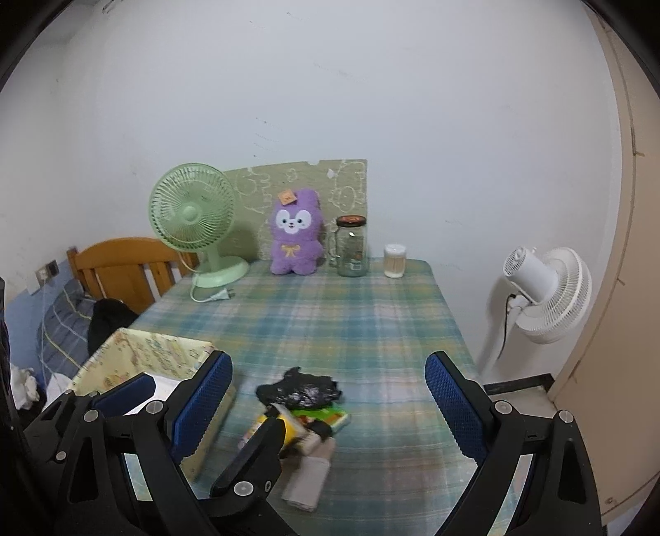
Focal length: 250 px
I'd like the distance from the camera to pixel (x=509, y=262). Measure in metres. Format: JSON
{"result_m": 0.553}

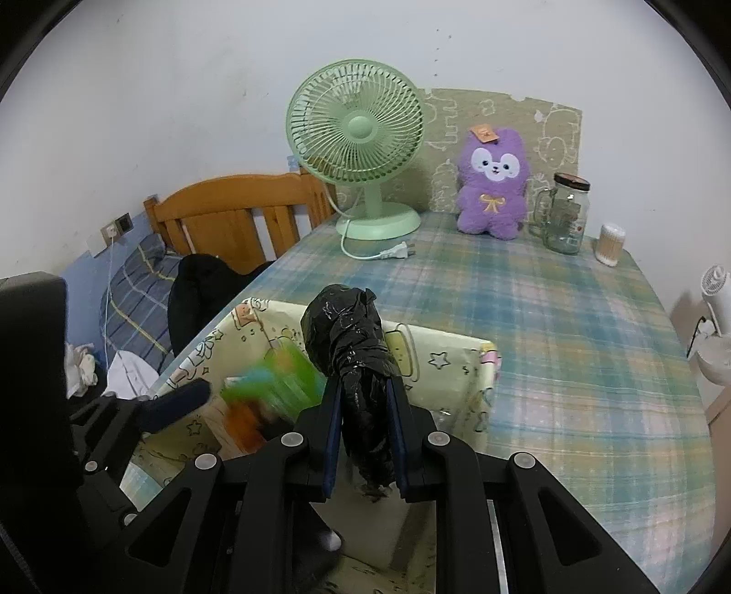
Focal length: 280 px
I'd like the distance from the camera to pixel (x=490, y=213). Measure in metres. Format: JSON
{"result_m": 0.438}

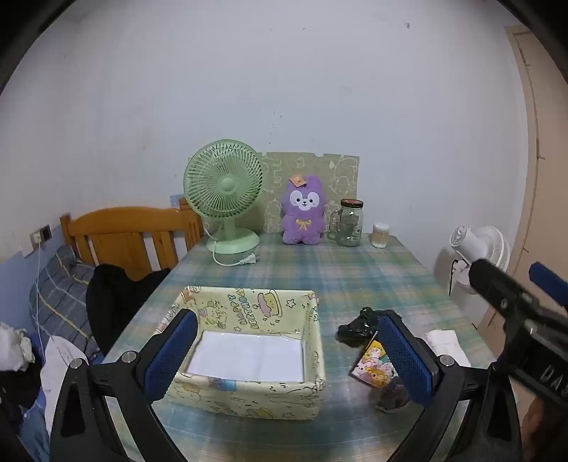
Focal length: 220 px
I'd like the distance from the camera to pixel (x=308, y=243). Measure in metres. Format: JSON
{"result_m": 0.679}

